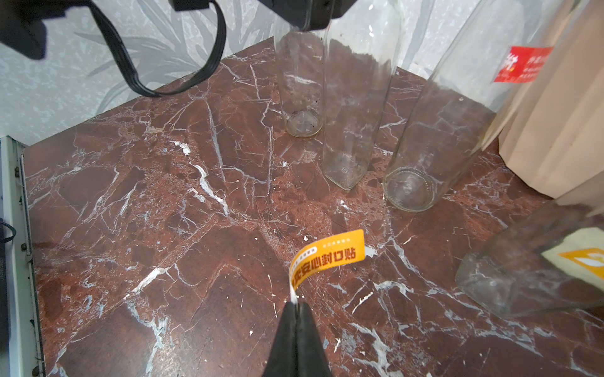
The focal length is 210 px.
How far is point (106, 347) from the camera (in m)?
0.22
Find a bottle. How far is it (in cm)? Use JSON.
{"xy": [500, 49], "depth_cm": 14.2}
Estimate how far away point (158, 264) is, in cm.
26.8
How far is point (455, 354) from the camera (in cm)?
20.6
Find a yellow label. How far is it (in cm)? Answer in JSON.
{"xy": [336, 250], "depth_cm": 12.5}
